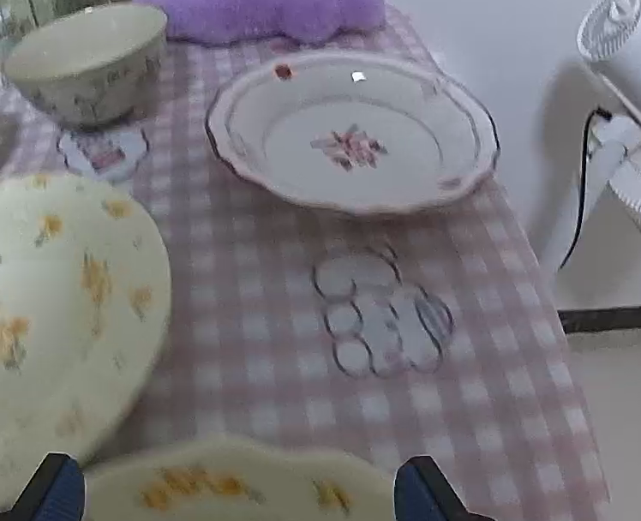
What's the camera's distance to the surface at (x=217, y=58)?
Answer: Approx. 0.431 metres
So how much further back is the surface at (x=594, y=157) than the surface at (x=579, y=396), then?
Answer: Approx. 0.284 metres
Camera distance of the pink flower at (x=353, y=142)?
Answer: Approx. 0.342 metres
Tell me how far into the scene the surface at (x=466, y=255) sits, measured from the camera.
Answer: Approx. 0.286 metres
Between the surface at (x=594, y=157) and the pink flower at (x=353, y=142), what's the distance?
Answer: Approx. 0.330 metres
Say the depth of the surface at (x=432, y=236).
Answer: Approx. 0.295 metres
